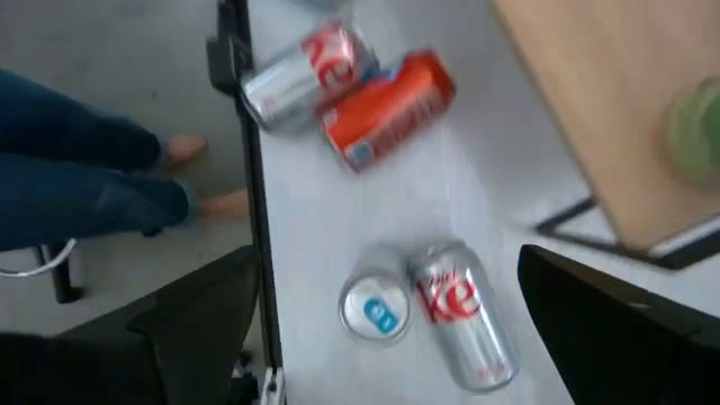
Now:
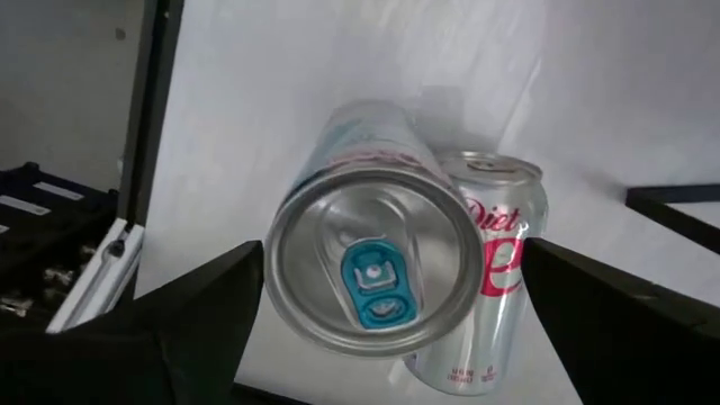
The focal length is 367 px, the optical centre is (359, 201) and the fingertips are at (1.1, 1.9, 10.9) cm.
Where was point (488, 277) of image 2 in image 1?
[461, 307]
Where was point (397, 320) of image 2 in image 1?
[392, 326]
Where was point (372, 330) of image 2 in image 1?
[386, 335]
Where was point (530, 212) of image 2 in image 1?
[466, 265]
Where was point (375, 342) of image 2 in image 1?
[389, 340]
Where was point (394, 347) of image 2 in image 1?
[395, 339]
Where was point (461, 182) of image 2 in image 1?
[424, 266]
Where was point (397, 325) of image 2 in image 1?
[393, 330]
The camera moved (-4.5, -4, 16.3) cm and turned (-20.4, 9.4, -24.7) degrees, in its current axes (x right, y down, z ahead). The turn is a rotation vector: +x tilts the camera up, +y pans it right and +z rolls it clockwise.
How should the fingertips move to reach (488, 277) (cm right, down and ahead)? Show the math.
In image 1: (461, 307)
Lens distortion: small
With the camera's turn undone = (461, 307) rotated by (20.4, -9.4, 24.7) degrees = (374, 194)
Parallax in x = 374 - 488 = -114 px
Pixels from centre = 374 - 359 = 15 px
Depth = (focal length × move right - pixels from centre × move ahead) / parallax = (367 × (-4.5) - 15 × 16.3) / (-114) = (-1651.5 - 244.5) / (-114) = -1896 / (-114) = 16.6 cm
Right of the camera = (x - centre x) × depth / focal length = (488 - 359) × 16.6 / 367 = 5.8 cm
Down from the camera = (y - centre y) × depth / focal length = (277 - 201) × 16.6 / 367 = 3.4 cm
From the fingertips = (right, down, depth) - fingertips = (5.8, 3.4, 16.6) - (1.1, 1.9, 10.9) = (4.7, 1.5, 5.7) cm
Between the fingers? no
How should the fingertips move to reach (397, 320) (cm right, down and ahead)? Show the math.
In image 1: (392, 326)
Lens distortion: small
With the camera's turn undone = (392, 326) rotated by (20.4, -9.4, 24.7) degrees = (307, 184)
Parallax in y = 184 - 320 = -136 px
Pixels from centre = 184 - 201 = -17 px
Depth = (focal length × move down - pixels from centre × move ahead) / parallax = (367 × (-4) - (-17) × 16.3) / (-136) = (-1468 - (-277.1)) / (-136) = -1190.9 / (-136) = 8.8 cm
Right of the camera = (x - centre x) × depth / focal length = (397 - 359) × 8.8 / 367 = 0.9 cm
Down from the camera = (y - centre y) × depth / focal length = (320 - 201) × 8.8 / 367 = 2.9 cm
From the fingertips = (right, down, depth) - fingertips = (0.9, 2.9, 8.8) - (1.1, 1.9, 10.9) = (-0.2, 1.0, -2.1) cm
Between the fingers? yes
